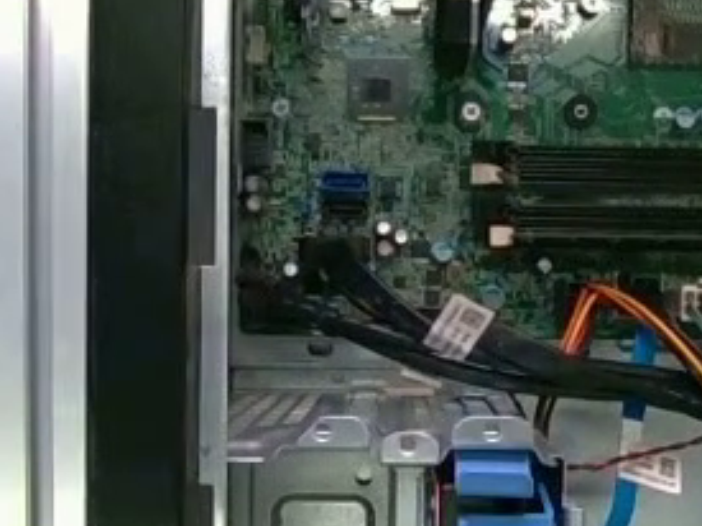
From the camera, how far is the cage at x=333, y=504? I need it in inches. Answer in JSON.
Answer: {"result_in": 14.6}
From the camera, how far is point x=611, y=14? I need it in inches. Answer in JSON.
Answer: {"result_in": 14.1}
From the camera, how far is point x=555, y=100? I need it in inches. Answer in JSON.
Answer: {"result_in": 14.1}
